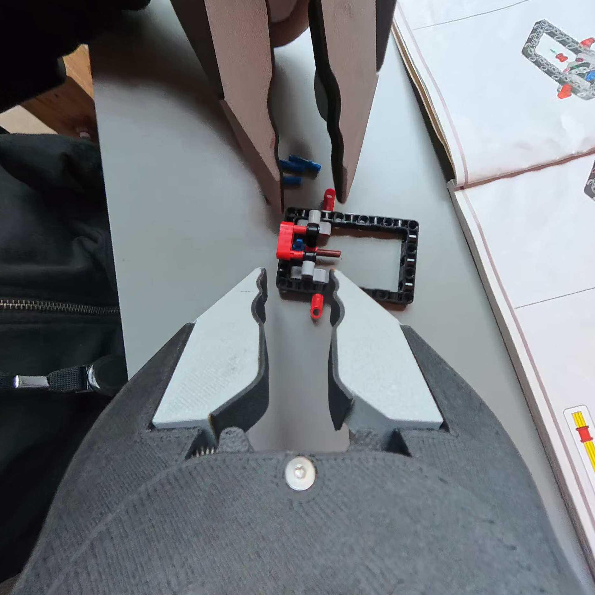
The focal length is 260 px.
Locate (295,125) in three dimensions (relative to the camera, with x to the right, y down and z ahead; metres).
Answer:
(-0.001, -0.129, 0.191)

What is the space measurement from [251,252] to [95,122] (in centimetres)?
98.1

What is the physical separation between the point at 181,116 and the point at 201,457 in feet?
0.781

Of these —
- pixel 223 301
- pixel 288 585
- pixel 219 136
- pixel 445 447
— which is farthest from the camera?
pixel 219 136

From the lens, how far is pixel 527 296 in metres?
0.160

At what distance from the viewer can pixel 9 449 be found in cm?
15.1

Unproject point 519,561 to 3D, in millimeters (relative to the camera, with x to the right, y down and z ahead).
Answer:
(34, 41, 40)

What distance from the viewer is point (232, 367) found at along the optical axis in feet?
0.254

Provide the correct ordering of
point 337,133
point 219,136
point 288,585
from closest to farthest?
1. point 288,585
2. point 337,133
3. point 219,136

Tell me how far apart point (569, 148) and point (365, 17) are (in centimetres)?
15.5

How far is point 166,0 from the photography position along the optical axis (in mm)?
214

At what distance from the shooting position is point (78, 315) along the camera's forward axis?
19.8cm

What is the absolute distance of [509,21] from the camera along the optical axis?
0.184 m

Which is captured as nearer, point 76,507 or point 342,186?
point 76,507

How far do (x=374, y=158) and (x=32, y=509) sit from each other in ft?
1.098

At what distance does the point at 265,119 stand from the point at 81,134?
3.378ft

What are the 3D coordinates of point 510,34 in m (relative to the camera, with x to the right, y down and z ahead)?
(0.153, -0.189, 0.182)

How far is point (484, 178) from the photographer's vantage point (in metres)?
0.168

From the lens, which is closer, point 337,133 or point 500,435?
point 500,435

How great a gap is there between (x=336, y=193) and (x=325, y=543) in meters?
0.162

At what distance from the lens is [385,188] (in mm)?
180

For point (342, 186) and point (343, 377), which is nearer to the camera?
point (343, 377)

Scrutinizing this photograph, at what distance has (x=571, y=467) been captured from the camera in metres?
0.146
